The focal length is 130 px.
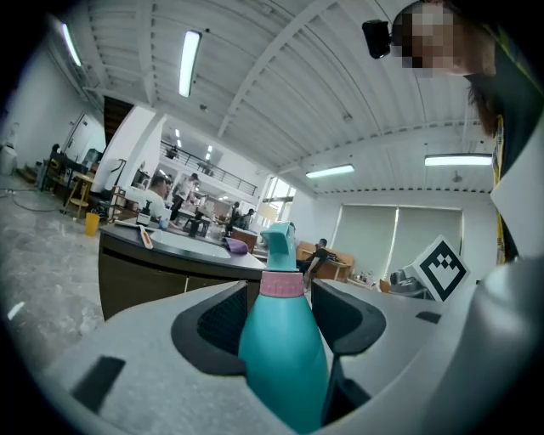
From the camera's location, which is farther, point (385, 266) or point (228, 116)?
point (385, 266)

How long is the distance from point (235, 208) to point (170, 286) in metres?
3.464

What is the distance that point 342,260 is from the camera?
10.474 ft

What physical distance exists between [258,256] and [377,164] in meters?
3.704

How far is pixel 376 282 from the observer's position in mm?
2590

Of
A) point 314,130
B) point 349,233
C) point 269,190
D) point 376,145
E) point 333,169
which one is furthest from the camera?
point 269,190

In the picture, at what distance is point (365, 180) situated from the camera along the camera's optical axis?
2.847 metres

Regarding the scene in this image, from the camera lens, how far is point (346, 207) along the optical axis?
3.819m

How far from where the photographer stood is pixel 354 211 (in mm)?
3579

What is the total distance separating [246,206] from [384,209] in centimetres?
500.6

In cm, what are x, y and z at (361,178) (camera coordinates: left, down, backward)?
(-222.2, -97.2, -284.5)

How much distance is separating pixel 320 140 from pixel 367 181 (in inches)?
68.45

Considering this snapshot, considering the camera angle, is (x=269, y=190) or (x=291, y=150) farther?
(x=269, y=190)

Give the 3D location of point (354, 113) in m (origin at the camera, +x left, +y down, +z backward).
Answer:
(-1.142, -1.492, -1.370)

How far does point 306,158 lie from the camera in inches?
112.87

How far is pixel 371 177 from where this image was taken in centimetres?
260.8

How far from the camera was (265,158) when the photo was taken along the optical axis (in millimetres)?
3434

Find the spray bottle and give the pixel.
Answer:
(282, 358)
